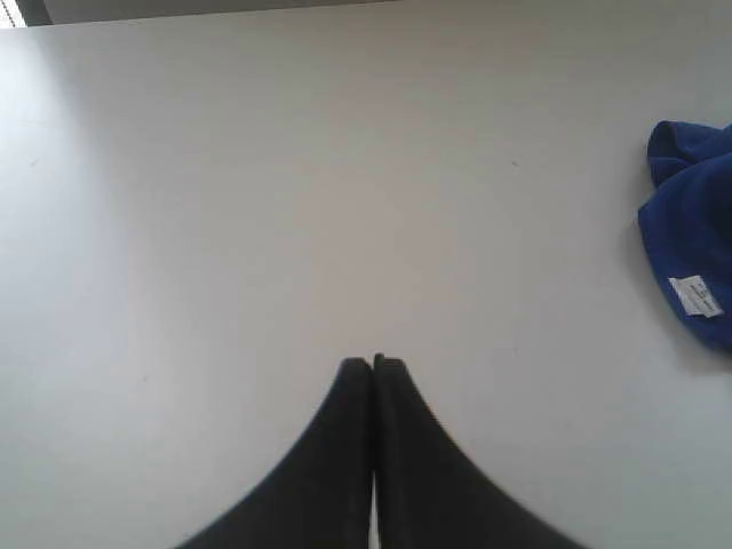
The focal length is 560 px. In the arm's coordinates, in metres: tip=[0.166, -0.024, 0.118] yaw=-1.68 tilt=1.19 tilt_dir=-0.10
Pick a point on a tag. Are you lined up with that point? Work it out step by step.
Tag: at (695, 295)
Going straight down, the gripper lands: below the image
Offset right in the image ~ 0.167 m
Offset up in the image ~ 0.134 m
Image right, in the arm's axes = (cos(yaw), sin(yaw)) = (cos(-1.68), sin(-1.68)) = (-0.109, -0.994)
Image up, in the arm's axes = (-sin(yaw), cos(yaw)) = (0.994, -0.109)
Move = offset right * image right + offset up * image up = 0.167 * (-0.109, -0.994) + 0.134 * (0.994, -0.109) = (0.115, -0.181) m
New position = tip + move = (0.166, -0.024) + (0.115, -0.181) = (0.281, -0.205) m
Length of the move = sqrt(0.115**2 + (-0.181)**2) = 0.214 m
Lined up (within 0.02 m)? 0.214 >= 0.02, so no
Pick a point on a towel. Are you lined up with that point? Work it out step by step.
Towel: at (693, 246)
Going straight down, the gripper lands: below the image
Offset right in the image ~ 0.177 m
Offset up in the image ~ 0.165 m
Image right, in the arm's axes = (cos(yaw), sin(yaw)) = (cos(-1.68), sin(-1.68)) = (-0.109, -0.994)
Image up, in the arm's axes = (-sin(yaw), cos(yaw)) = (0.994, -0.109)
Move = offset right * image right + offset up * image up = 0.177 * (-0.109, -0.994) + 0.165 * (0.994, -0.109) = (0.145, -0.194) m
New position = tip + move = (0.166, -0.024) + (0.145, -0.194) = (0.311, -0.218) m
Length of the move = sqrt(0.145**2 + (-0.194)**2) = 0.242 m
Lined up (within 0.02 m)? 0.242 >= 0.02, so no
